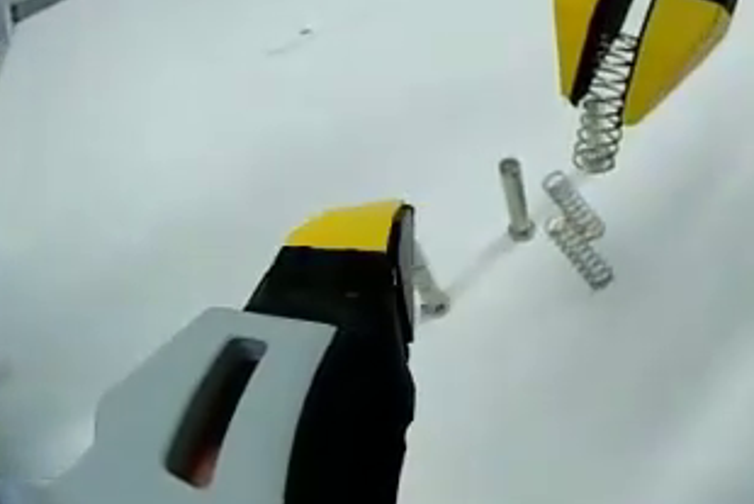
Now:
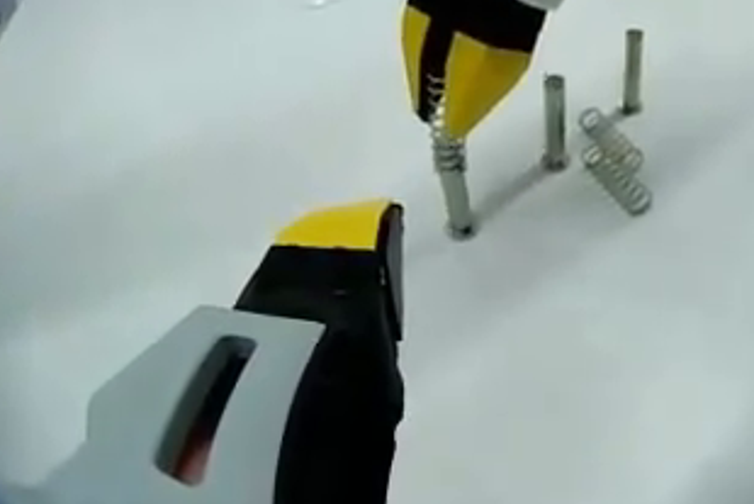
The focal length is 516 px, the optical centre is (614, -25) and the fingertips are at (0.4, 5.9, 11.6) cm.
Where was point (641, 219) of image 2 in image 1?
[605, 289]
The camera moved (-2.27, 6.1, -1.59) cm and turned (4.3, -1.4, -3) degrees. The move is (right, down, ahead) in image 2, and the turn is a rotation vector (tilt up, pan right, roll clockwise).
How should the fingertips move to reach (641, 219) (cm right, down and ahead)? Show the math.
Same point in image 1: (605, 289)
Lens distortion: too large to triangulate
Depth by eye: about 24.6 cm
Right of the camera: about 1.4 cm
Down from the camera: about 12.6 cm
Offset = (right, down, depth) - fingertips = (1.4, 12.6, 24.6) - (0.4, 5.9, 11.6) = (1.0, 6.7, 13.0) cm
Is that point where the fingertips would close? no
